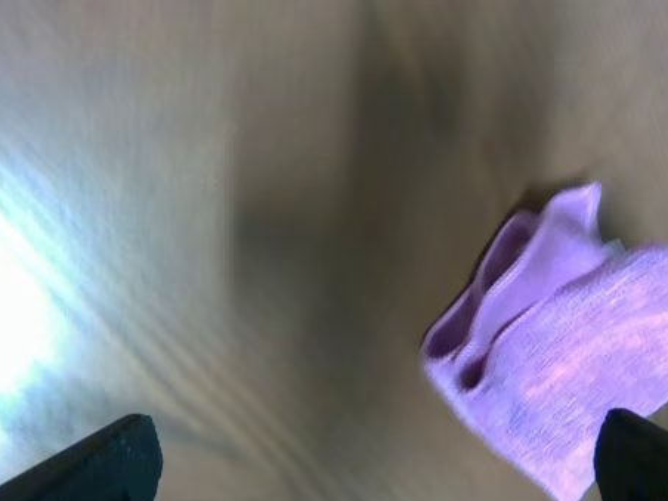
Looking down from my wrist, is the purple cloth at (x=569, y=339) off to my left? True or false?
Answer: False
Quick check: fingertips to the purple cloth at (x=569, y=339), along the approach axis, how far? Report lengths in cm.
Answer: 13.2
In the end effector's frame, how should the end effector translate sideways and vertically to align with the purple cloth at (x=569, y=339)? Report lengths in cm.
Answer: right: 10.3 and down: 6.8
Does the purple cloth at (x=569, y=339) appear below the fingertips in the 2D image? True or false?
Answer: False
